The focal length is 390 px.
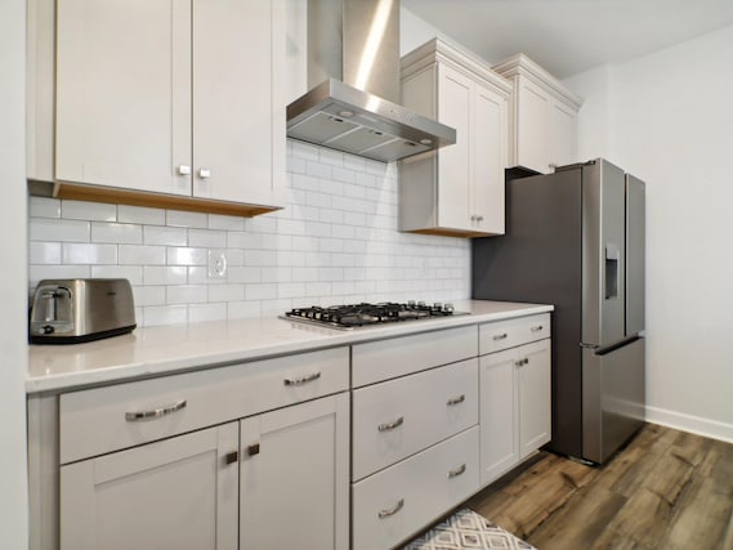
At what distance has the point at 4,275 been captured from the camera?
2.67ft

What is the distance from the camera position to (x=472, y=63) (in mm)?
2384

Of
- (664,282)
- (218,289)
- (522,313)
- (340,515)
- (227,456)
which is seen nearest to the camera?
(227,456)

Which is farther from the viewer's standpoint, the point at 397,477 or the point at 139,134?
the point at 397,477

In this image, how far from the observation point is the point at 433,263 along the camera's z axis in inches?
107

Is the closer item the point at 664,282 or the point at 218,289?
the point at 218,289

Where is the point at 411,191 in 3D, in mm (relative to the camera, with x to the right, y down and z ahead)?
(286, -522, 2441)

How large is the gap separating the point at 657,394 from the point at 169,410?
339 cm

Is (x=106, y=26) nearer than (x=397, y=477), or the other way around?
(x=106, y=26)

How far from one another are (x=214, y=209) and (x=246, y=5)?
787 millimetres

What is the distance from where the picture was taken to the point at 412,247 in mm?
2603

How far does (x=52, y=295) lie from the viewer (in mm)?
1177

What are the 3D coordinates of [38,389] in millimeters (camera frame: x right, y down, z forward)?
(-682, 239, 851)

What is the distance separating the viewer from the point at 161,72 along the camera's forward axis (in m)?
1.33

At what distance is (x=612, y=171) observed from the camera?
2.40m

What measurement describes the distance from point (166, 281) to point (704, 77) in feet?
12.3

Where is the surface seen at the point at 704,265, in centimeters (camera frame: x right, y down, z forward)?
(244, -6, 273)

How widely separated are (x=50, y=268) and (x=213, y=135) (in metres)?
0.71

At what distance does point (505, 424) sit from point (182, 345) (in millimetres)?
1660

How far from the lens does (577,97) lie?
320 centimetres

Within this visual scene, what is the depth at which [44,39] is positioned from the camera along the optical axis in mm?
1159

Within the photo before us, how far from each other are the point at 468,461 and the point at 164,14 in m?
2.15

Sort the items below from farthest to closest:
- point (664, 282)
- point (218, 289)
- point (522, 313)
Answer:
1. point (664, 282)
2. point (522, 313)
3. point (218, 289)
